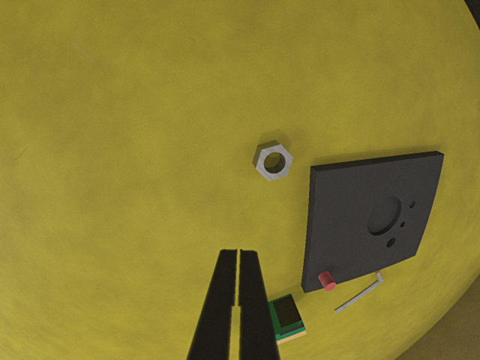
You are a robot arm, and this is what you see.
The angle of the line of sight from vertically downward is 25 deg.
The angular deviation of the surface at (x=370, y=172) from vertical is 90 deg.
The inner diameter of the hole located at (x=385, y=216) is 0.05 metres.
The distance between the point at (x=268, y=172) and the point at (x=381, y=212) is 0.14 metres.
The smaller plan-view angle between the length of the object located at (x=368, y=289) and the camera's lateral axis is 35 deg.
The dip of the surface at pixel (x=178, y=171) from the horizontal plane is 0 deg.
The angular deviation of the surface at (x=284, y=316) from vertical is 0 deg.
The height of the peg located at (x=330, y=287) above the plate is 0.02 metres.
